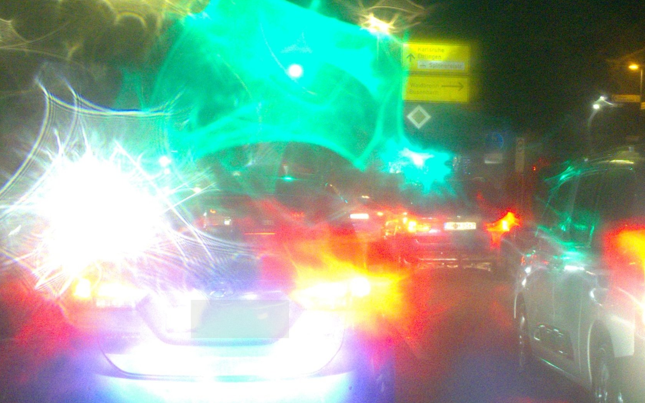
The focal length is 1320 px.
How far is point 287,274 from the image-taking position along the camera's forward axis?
613 centimetres

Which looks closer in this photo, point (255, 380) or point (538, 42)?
point (255, 380)

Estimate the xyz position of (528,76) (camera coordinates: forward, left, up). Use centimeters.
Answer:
(4332, -676, 406)

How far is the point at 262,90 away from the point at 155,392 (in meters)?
1.46

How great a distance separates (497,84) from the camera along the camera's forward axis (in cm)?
4335

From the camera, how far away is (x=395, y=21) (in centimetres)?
4332

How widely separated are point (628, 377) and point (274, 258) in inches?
80.7

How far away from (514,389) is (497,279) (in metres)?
10.7

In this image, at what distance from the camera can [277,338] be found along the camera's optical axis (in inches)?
240

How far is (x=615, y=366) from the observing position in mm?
7087

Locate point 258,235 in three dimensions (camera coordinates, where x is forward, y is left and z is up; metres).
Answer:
(6.12, 0.30, -0.16)

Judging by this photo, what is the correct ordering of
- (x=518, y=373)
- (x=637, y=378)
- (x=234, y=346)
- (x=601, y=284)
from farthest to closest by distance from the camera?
1. (x=518, y=373)
2. (x=601, y=284)
3. (x=637, y=378)
4. (x=234, y=346)

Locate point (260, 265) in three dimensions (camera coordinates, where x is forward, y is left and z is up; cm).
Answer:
(617, 29, -29)

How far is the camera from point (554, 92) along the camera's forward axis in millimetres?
43021

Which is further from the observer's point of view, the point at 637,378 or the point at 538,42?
the point at 538,42

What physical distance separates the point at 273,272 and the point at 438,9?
1489 inches

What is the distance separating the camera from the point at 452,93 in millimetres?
43361

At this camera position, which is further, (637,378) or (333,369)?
(637,378)

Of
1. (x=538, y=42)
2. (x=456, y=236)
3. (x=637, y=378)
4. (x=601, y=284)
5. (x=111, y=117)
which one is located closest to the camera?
(x=637, y=378)

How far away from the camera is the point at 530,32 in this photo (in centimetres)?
3911

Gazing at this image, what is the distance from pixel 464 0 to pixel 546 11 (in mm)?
4682

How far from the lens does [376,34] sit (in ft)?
142

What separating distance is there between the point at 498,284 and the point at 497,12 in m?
23.4
